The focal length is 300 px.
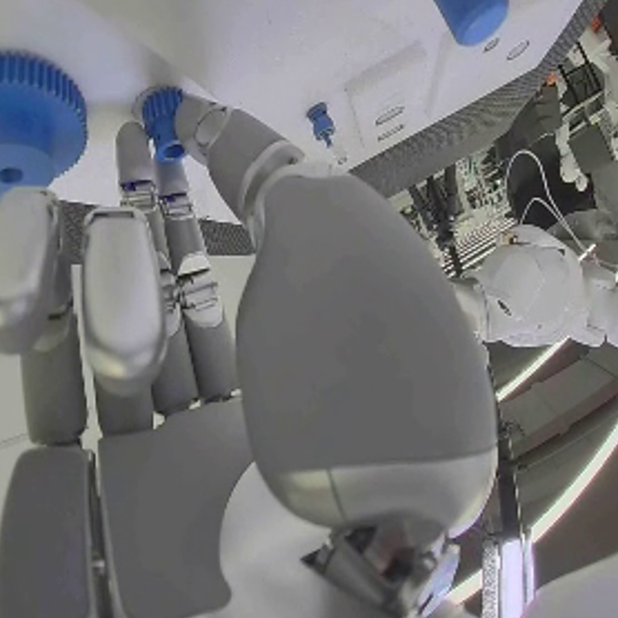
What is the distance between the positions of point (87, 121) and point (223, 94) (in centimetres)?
6.2

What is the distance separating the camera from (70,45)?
0.188 ft

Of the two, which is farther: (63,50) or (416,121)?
(416,121)

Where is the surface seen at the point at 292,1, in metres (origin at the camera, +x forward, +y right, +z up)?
(0.081, -0.002, 0.084)

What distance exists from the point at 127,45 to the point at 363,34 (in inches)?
4.16

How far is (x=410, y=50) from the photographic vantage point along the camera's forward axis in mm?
143

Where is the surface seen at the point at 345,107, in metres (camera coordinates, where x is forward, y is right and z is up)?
(0.185, 0.028, 0.107)

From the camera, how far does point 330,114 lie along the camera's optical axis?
0.18m

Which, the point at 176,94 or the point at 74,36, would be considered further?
the point at 176,94

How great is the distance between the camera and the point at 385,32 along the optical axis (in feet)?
0.40

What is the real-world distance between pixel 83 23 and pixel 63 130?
0.112ft

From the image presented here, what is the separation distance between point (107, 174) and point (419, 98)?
0.23 meters

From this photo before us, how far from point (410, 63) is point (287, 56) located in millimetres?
87

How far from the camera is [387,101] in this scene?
0.616 ft

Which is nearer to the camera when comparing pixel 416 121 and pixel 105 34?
pixel 105 34

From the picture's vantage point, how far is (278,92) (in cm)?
13.5

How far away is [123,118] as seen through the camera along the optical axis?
10.3cm

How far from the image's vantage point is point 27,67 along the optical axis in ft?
0.17

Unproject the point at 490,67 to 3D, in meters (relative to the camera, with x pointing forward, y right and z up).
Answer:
(0.202, 0.165, 0.151)

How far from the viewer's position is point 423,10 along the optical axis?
0.368ft

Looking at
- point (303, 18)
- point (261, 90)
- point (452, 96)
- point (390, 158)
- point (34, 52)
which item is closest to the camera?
point (34, 52)

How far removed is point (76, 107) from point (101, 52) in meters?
0.02

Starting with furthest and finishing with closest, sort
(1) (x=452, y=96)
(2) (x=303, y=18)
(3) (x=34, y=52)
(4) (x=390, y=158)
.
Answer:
(4) (x=390, y=158), (1) (x=452, y=96), (2) (x=303, y=18), (3) (x=34, y=52)
